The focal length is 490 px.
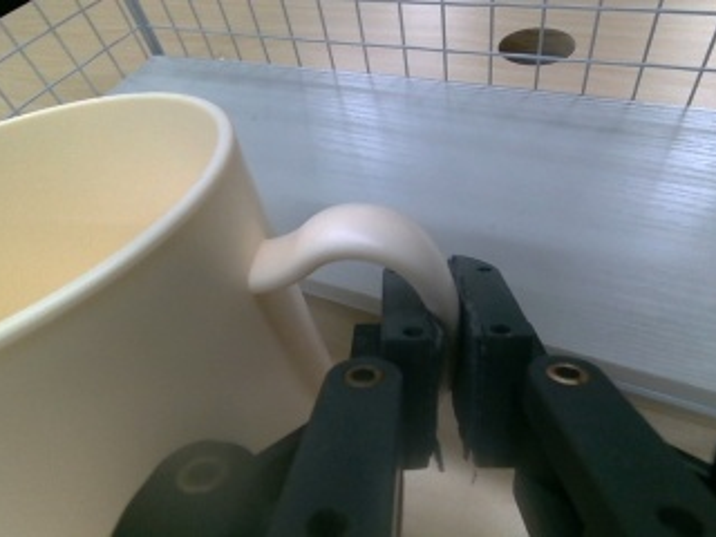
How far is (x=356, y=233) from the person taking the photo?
80 mm

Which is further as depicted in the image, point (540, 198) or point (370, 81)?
point (370, 81)

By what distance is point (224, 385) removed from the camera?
0.082m

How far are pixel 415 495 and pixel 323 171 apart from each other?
15.8cm

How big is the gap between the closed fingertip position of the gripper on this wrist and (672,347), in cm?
10.3

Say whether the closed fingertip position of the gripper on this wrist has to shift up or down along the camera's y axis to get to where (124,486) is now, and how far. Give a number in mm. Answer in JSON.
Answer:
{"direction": "down", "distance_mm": 25}

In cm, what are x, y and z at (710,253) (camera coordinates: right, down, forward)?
(13.6, -0.6, 17.8)

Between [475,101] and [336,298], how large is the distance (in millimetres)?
141

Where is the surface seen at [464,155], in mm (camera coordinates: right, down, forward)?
(53, -56, 239)

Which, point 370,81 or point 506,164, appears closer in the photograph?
point 506,164

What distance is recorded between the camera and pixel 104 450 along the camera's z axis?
6.8cm

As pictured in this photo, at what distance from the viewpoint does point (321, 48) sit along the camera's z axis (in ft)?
1.176

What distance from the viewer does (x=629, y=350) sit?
0.524ft

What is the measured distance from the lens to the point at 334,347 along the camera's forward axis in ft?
0.659

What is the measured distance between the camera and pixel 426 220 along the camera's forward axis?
215 mm

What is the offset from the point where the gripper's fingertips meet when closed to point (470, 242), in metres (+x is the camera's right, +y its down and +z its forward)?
(0.031, -0.017, 0.090)

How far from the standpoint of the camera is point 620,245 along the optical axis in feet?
0.615

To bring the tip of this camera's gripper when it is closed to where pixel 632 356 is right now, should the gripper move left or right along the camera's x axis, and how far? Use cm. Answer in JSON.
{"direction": "right", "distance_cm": 7.6}

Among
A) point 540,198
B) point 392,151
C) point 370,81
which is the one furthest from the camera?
point 370,81

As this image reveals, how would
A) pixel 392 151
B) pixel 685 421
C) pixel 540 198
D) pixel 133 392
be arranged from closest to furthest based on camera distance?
pixel 133 392
pixel 685 421
pixel 540 198
pixel 392 151

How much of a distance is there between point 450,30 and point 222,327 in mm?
338

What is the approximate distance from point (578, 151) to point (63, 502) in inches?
9.11

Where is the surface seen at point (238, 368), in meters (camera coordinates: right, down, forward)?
(-0.020, 0.017, 0.085)

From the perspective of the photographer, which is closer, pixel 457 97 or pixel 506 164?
pixel 506 164

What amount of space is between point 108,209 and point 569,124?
21.0 cm

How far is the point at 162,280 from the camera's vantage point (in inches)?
2.66

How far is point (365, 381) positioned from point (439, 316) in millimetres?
21
